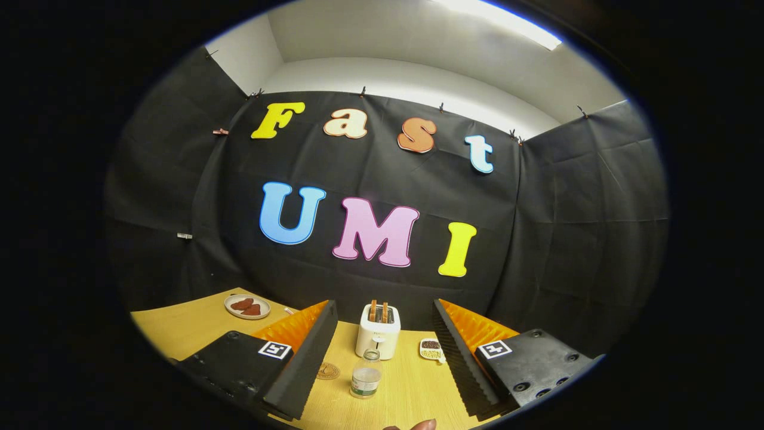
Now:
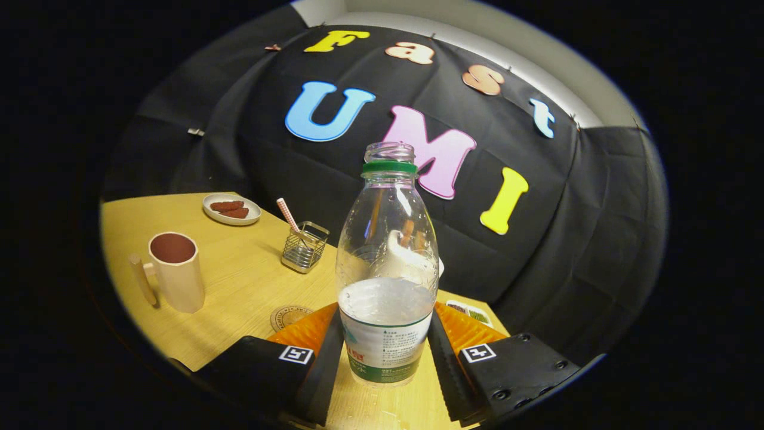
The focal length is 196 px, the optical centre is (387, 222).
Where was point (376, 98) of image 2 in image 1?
[327, 194]
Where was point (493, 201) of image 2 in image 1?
[447, 254]
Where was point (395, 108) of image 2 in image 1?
[345, 202]
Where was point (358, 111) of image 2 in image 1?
[316, 211]
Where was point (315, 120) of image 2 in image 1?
[284, 224]
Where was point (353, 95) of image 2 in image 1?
[307, 194]
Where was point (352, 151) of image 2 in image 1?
[322, 248]
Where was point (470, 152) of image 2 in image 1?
[415, 222]
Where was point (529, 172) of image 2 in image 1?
[475, 216]
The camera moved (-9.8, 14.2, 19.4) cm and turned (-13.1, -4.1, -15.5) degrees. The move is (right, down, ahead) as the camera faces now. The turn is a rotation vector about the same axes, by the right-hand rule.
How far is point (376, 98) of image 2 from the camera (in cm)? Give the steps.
Match in image 1: (327, 194)
Lens distortion: too large to triangulate
Depth ~ 59.0 cm
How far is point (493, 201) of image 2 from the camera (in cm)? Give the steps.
Match in image 1: (447, 254)
Lens distortion: too large to triangulate
Depth ~ 66.0 cm
